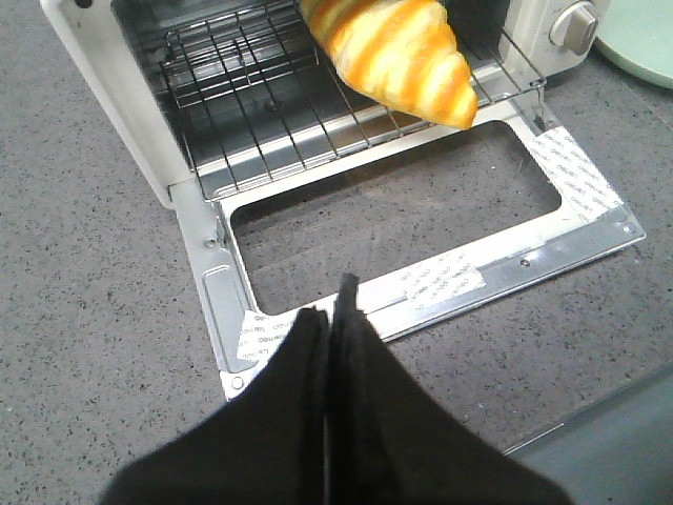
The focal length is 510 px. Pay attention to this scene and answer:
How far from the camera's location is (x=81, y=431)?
0.329 m

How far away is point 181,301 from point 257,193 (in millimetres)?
95

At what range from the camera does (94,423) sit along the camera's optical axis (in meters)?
0.331

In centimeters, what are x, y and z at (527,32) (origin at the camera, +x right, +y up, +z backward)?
(13.9, 14.4, -37.9)

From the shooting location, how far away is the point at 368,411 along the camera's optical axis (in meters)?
0.076

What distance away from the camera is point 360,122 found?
39.6 cm

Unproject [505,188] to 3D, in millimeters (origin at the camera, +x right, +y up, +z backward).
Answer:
(131, 32, -405)

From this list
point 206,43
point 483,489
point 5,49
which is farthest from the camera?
point 5,49

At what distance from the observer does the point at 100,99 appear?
288 millimetres

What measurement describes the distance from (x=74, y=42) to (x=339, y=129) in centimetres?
19.0

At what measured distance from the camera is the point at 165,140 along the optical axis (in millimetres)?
338

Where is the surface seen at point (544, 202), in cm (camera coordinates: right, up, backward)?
(15.5, 2.0, -38.9)

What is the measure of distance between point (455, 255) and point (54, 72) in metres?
0.432

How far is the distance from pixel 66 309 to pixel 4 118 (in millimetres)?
225

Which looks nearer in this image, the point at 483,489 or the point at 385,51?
the point at 483,489

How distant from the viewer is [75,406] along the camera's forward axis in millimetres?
338

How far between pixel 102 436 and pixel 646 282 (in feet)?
1.226

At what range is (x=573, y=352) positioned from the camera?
33.6 cm

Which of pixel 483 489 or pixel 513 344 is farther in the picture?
pixel 513 344

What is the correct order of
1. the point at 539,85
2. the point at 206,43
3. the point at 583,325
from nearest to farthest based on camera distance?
1. the point at 583,325
2. the point at 539,85
3. the point at 206,43

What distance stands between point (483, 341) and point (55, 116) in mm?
422

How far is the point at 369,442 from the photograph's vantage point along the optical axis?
7.0 centimetres
